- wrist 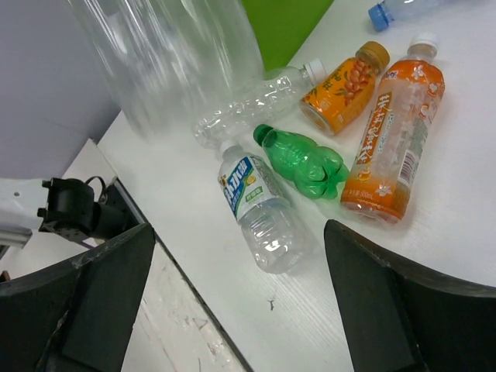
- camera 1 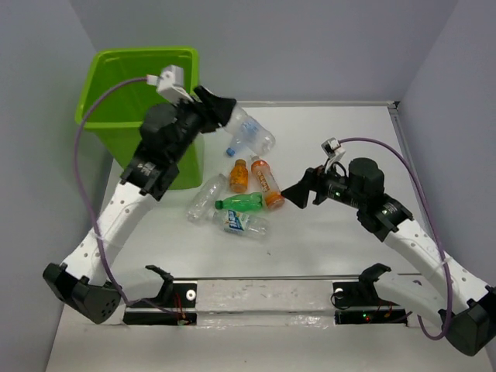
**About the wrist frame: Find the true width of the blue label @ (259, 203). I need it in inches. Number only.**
2.6

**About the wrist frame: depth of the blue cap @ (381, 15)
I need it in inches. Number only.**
15.5

